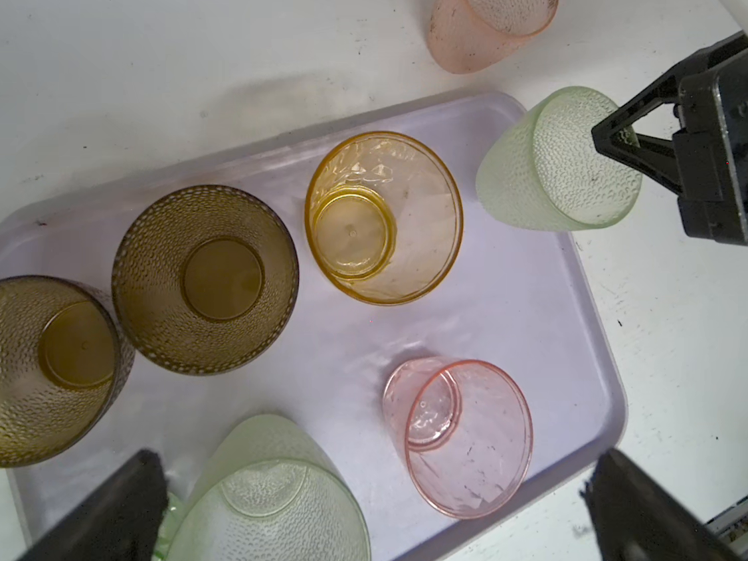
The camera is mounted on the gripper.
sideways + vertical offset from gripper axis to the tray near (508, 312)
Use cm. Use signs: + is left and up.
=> (-10.1, -12.5)
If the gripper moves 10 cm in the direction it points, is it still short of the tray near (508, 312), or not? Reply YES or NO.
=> YES
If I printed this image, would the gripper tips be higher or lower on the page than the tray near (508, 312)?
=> lower
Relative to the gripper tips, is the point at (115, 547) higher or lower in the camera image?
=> lower
